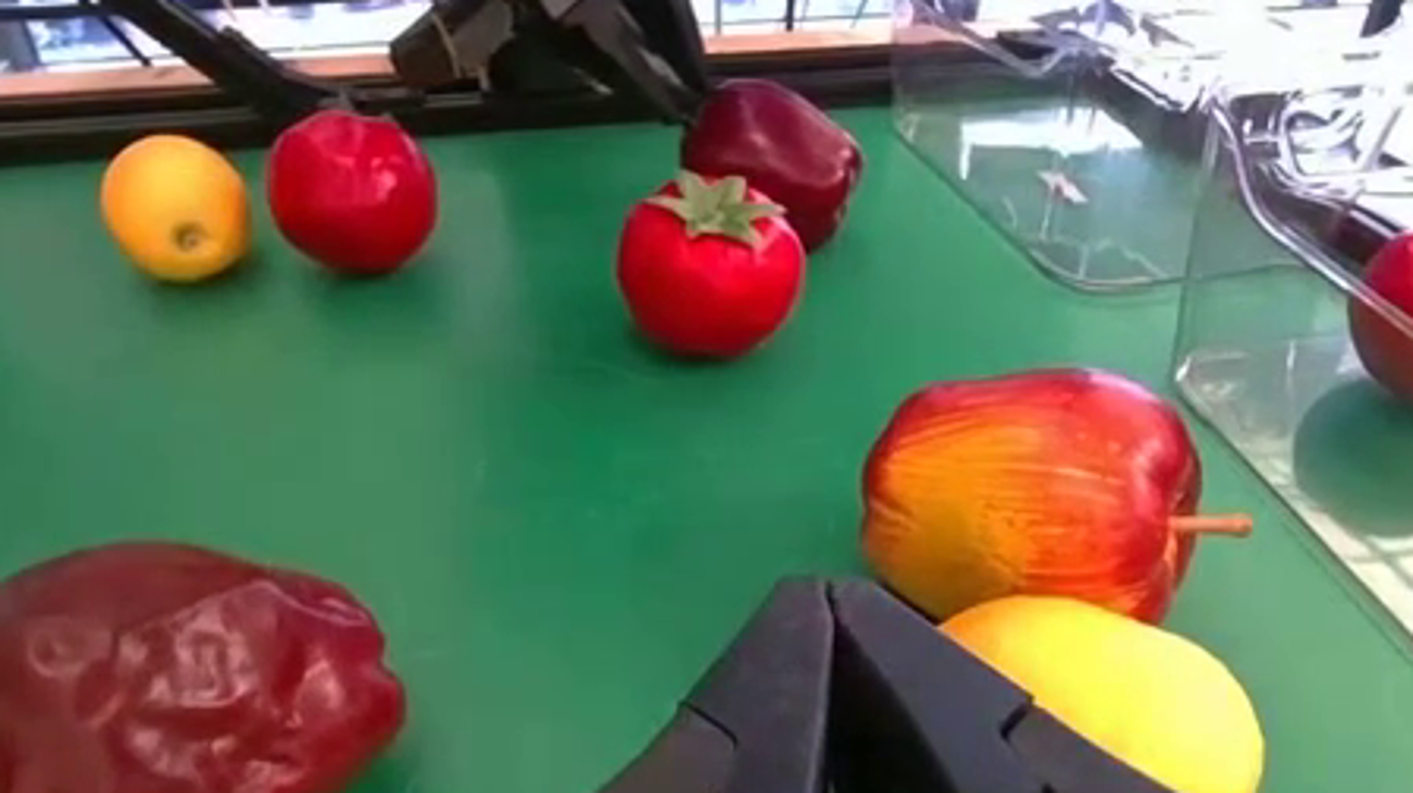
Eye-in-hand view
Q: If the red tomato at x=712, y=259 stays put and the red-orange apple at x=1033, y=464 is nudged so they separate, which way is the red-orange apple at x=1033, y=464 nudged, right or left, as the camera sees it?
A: right
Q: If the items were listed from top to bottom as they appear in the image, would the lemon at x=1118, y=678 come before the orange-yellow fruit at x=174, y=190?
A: no
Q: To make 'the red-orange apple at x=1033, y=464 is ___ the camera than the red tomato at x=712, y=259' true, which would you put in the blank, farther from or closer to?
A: closer to
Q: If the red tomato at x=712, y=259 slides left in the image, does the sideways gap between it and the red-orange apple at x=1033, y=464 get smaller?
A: no
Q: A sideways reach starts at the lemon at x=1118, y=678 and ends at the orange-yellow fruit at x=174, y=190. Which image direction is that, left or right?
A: left
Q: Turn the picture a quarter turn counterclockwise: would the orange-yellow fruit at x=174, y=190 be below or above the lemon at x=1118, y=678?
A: below
